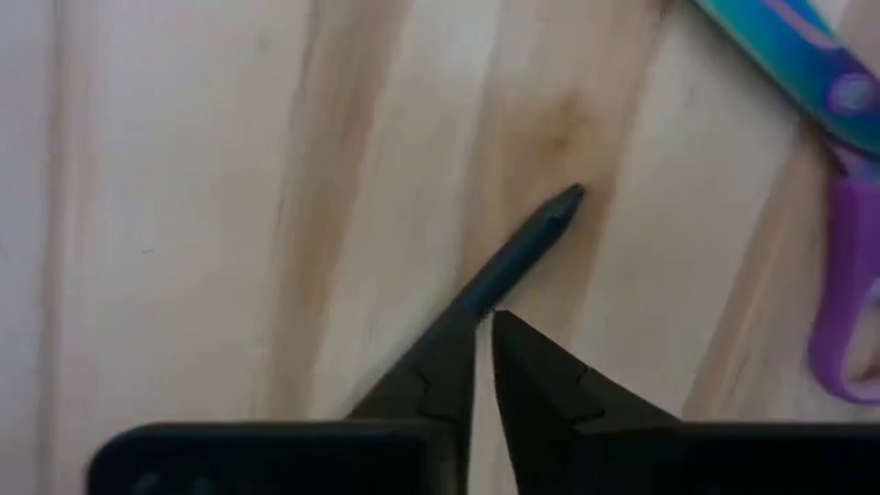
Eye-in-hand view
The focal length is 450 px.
You're trying to reach the pen at pixel <530, 248>. Move left or right?

Right.

How far is the pen at pixel <530, 248> displaced vertically from the end effector's aim, in the end effector frame?

Up by 1.6 centimeters.

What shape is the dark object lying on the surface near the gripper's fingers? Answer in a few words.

Long and thin, with a tapered tip

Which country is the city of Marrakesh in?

Marrakesh is in Morocco.

How far is the pen at pixel <530, 248> beyond where the jaws currently end, along the gripper axis?

1.5 centimeters.

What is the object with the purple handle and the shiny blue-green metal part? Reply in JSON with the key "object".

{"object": "scissors"}

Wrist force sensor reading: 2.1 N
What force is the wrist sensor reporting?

The wrist sensor is reporting a force of 2.1 N.

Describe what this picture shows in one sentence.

A black gripper is over a pale wooden surface with a dark, pen-like object near its fingers and part of a pair of purple-handled scissors at the right.

